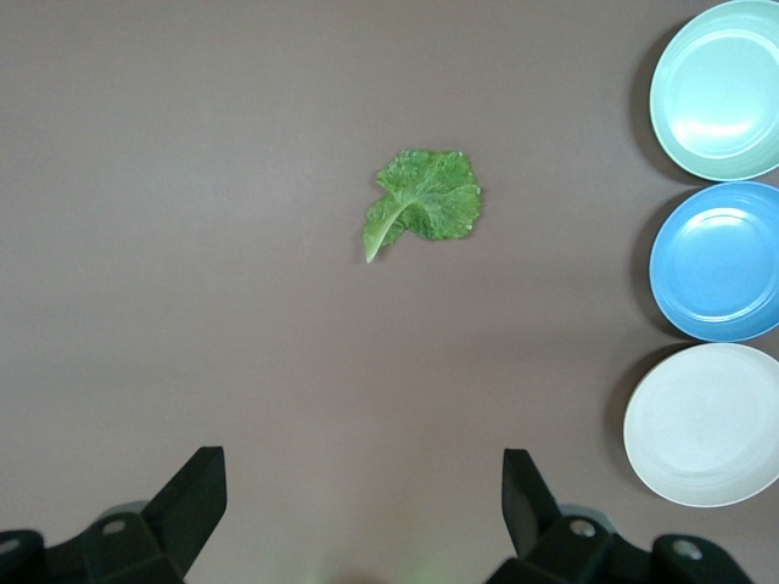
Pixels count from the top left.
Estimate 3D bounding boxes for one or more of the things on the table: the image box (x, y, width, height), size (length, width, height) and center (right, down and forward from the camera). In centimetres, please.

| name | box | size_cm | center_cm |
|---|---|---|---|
| green lettuce leaf | [362, 150, 119, 113] | [15.0, 11.5, 2.4] | [3.4, -11.6, 58.4] |

